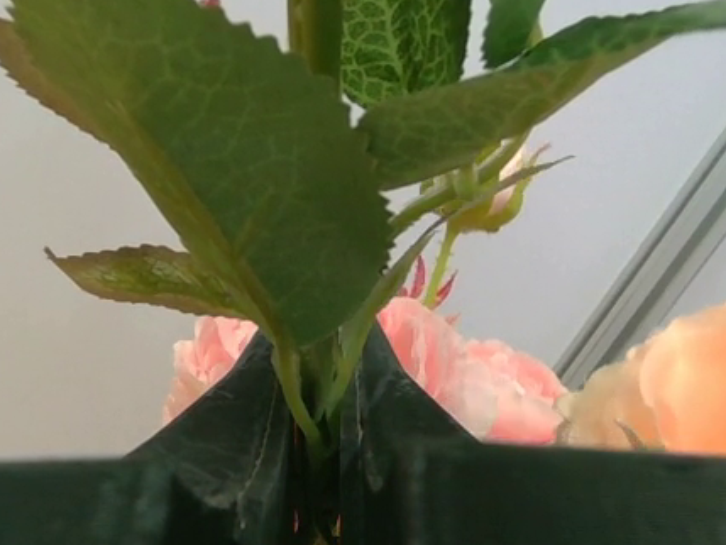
Operator: The point at 662,136 and the point at 286,195: which of them is farther from the lens?
Robot: point at 662,136
Operator: The point at 242,100 or the point at 549,229: which one is nearer the camera?
Robot: point at 242,100
Operator: What's the spatial distance between the point at 662,136 and the point at 4,395, in meters? Round it. Leave out the unit.
Robot: 0.51
Operator: What's the camera's distance to the point at 97,247, in meters? Round it. Leave out the unit.
Robot: 0.51
Operator: Does the point at 4,395 appear closer to the camera than the point at 346,224 in this picture? Reply YES or NO.
Robot: NO
